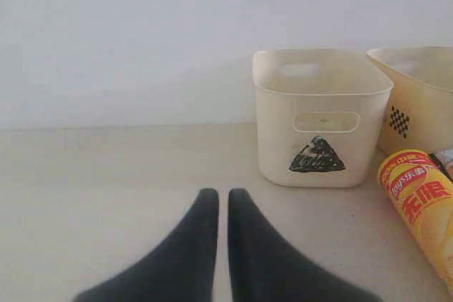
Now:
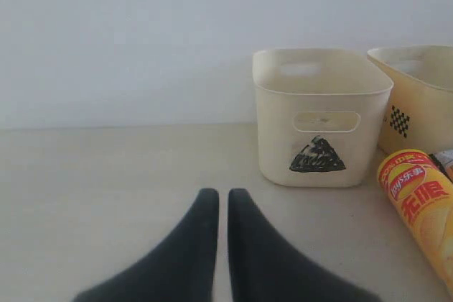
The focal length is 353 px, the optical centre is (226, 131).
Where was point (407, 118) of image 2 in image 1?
[407, 118]
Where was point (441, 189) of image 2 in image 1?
[442, 189]
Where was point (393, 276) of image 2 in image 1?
[394, 276]
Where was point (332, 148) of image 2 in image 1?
[332, 148]
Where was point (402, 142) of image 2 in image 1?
[402, 142]
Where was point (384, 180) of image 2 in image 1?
[385, 180]
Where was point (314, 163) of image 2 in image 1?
[313, 163]
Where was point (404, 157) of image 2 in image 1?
[406, 157]
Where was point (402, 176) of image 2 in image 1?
[403, 176]
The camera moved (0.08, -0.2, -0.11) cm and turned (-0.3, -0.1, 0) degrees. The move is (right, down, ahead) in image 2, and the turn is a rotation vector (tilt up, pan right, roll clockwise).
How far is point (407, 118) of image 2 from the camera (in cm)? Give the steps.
In image 1: (407, 118)
Lens distortion: small
Without the rotation = (407, 118) rotated by (0.3, 0.1, 0) degrees = (408, 116)
Disparity in y = 116 - 118 = -2 px, too small to triangulate
Estimated depth ~ 48.7 cm
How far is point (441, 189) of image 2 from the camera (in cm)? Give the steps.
In image 1: (442, 189)
Lens distortion: small
Without the rotation = (442, 189) rotated by (0.3, 0.1, 0) degrees = (443, 187)
Disparity in x = 443 - 441 = 2 px, too small to triangulate
Estimated depth ~ 36.8 cm
